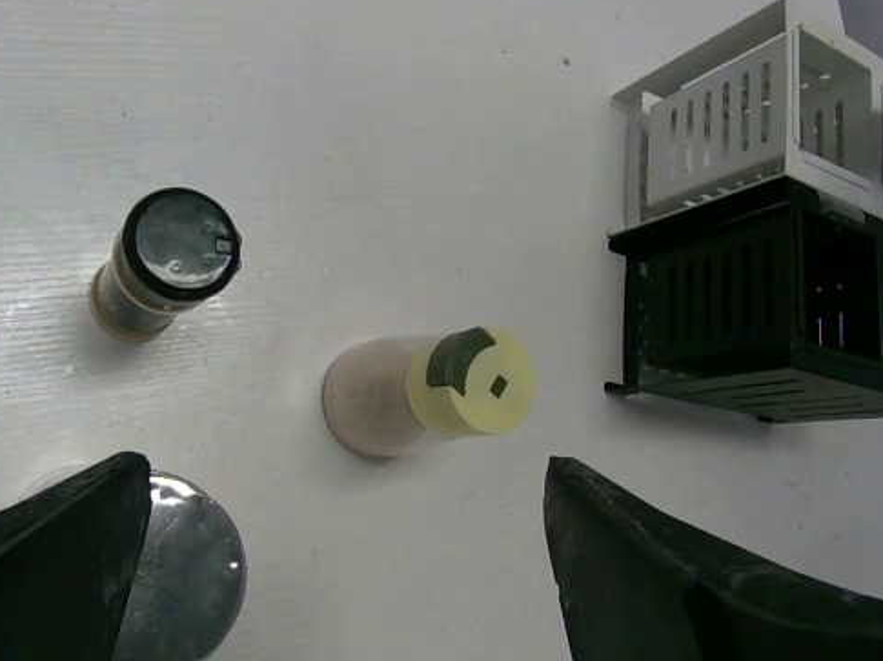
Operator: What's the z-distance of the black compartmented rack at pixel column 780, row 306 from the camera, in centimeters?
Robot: around 38.5 cm
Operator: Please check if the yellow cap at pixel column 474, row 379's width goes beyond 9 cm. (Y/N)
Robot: N
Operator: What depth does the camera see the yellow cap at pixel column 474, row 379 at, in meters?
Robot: around 0.301 m
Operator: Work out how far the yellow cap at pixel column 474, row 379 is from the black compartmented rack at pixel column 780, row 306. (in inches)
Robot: around 8.0 in
